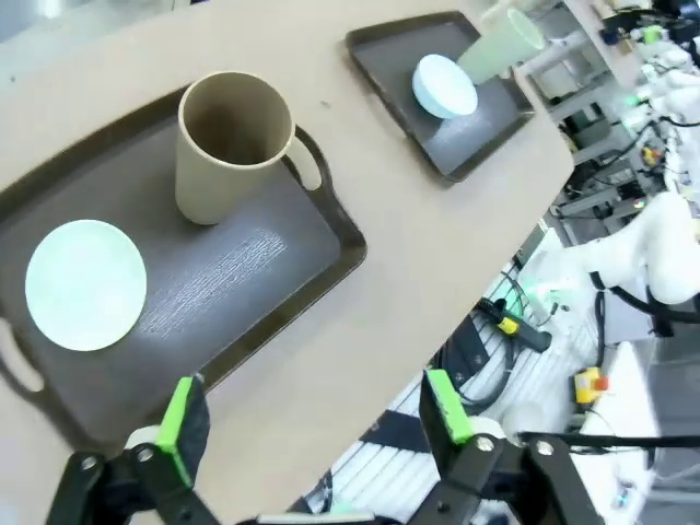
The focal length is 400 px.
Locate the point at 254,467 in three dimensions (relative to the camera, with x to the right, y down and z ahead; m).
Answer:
(-0.097, 0.210, 0.375)

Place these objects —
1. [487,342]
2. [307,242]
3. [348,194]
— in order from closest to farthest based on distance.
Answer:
[307,242], [348,194], [487,342]

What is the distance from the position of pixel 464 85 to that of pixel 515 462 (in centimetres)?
61.4

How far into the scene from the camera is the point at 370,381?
459 millimetres

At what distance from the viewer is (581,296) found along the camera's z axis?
79.5 cm

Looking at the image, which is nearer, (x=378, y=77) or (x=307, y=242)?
(x=307, y=242)

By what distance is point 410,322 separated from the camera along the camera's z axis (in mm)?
504

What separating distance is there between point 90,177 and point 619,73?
82.90 inches

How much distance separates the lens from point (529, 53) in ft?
1.85

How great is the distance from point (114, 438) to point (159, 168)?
0.927ft

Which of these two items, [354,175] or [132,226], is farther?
[354,175]

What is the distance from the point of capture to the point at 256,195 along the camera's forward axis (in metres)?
0.44

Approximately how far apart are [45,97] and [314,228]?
0.37 m

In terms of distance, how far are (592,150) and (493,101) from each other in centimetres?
164.0

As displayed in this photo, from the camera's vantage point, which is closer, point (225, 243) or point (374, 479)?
point (225, 243)

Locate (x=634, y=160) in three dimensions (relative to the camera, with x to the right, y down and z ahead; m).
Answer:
(1.553, -0.578, 1.686)

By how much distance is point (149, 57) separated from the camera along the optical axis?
1.337 feet

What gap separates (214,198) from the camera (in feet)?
1.06

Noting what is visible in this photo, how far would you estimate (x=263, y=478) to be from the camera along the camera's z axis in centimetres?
37.5

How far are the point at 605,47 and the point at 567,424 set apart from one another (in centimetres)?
175.5

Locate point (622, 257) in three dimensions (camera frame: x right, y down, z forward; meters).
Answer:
(0.568, -0.021, 0.680)

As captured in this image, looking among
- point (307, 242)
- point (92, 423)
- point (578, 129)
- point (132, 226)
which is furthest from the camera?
point (578, 129)

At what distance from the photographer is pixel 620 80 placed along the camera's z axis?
4.693ft
